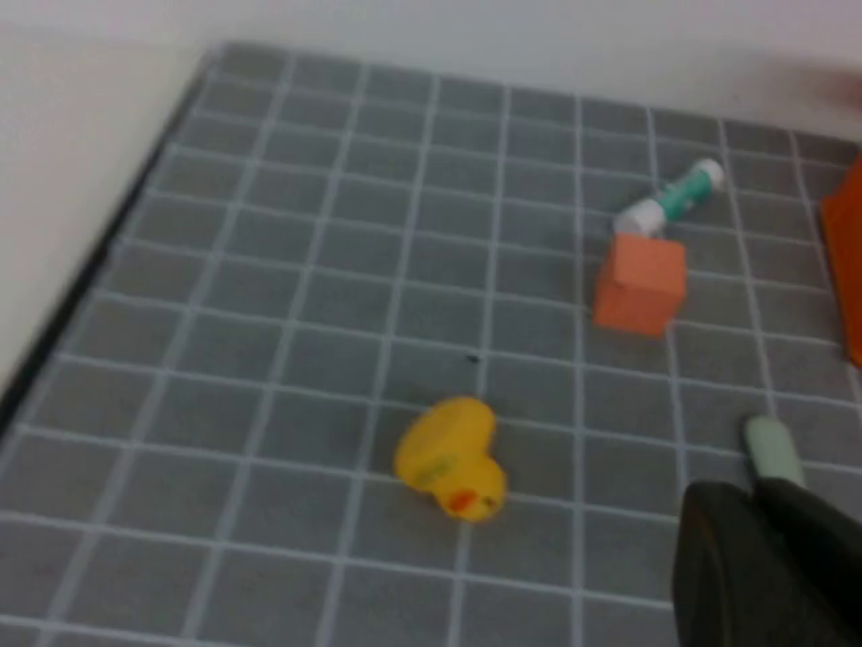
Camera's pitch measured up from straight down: 42°
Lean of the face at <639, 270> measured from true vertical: 86°
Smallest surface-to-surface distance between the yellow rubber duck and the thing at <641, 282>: 11.1 centimetres
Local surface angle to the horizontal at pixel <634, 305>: 87°
